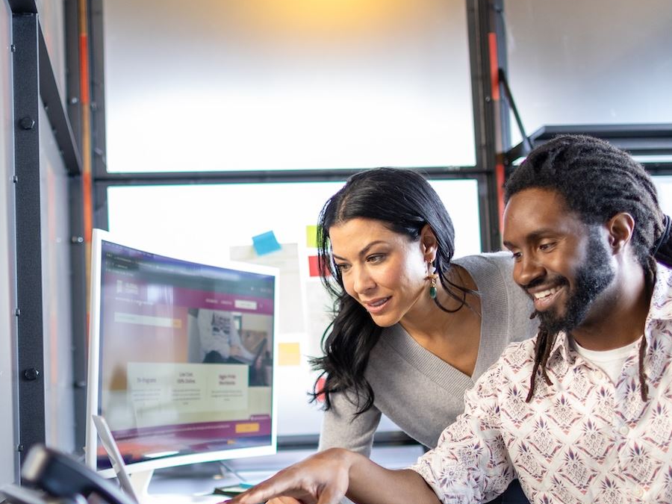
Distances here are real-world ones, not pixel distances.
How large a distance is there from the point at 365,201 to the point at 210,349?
42 cm

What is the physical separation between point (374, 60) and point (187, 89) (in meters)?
0.69

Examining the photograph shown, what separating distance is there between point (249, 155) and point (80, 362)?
0.93 meters

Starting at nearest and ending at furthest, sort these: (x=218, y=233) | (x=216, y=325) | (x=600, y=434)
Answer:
(x=600, y=434) → (x=216, y=325) → (x=218, y=233)

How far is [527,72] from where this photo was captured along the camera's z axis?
353 cm

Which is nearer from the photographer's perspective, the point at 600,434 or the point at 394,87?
the point at 600,434

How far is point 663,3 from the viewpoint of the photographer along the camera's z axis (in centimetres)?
367

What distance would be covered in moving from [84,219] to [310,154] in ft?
2.73

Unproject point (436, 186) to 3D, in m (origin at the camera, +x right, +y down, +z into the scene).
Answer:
(0.35, -0.23, 3.37)

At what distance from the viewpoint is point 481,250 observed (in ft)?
11.1

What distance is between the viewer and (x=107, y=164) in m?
3.14

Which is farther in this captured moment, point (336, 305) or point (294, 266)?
point (294, 266)

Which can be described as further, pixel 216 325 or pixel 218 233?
pixel 218 233

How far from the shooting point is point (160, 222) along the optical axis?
3.16m

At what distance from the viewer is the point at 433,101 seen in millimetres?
3443

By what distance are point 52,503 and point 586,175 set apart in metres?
1.06

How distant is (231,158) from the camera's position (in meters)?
3.25

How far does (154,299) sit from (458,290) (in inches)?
25.2

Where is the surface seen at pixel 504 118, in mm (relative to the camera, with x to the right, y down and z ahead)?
(592, -474, 3457)

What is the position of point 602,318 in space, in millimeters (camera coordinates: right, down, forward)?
(384, 99, 1407)

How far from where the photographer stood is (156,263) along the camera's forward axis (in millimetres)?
1618

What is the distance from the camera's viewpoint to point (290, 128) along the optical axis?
3.31 metres

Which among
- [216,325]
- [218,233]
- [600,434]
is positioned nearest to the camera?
[600,434]
